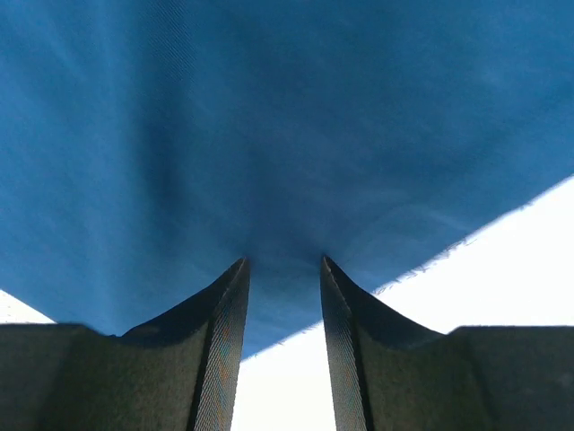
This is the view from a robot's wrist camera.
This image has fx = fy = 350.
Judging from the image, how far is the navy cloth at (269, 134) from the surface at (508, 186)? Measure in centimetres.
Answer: 9.1 cm
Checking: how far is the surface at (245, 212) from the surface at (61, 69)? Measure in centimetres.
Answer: 7.6 cm
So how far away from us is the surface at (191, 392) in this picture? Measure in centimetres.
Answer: 6.3 cm
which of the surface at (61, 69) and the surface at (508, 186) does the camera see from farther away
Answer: The surface at (508, 186)
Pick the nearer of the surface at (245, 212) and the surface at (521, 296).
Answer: The surface at (245, 212)
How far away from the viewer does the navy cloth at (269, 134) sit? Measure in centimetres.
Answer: 11.9 cm
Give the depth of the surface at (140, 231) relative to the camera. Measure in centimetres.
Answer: 14.7 cm
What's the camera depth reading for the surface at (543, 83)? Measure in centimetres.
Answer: 10.8 cm
